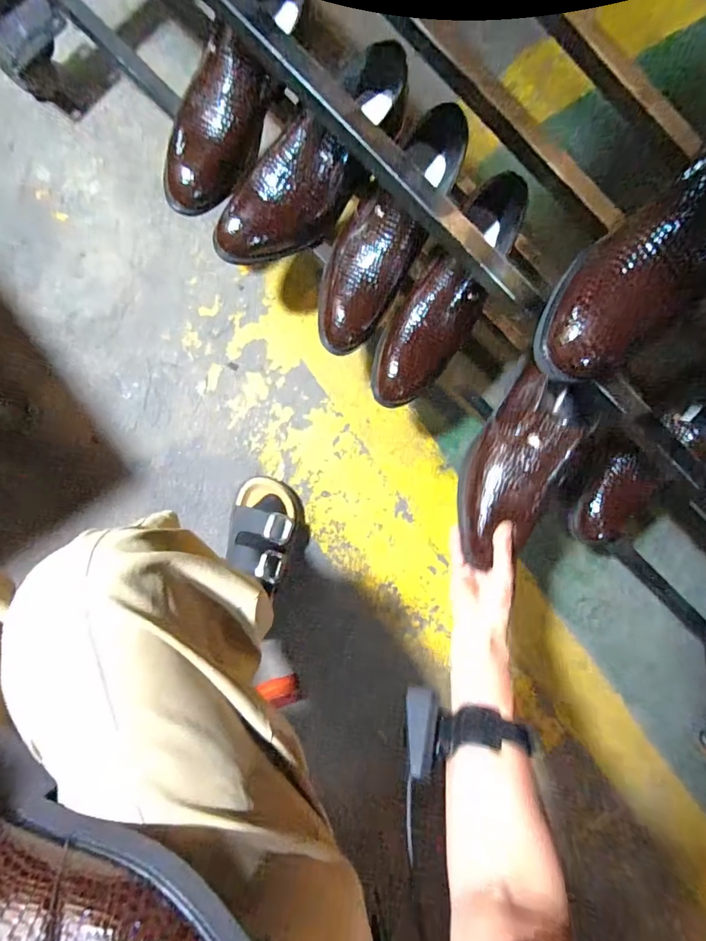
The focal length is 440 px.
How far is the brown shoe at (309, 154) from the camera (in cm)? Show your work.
Edge pixels: (401, 44), (240, 265)
True size across the line of sight ≈ 32.2 cm
Size in the image = sqrt((401 - 240)^2 + (265 - 44)^2) = 273 px
Distance from the camera = focal length * true size / size in the image = 440 * 32.2 / 273 = 51.9 cm
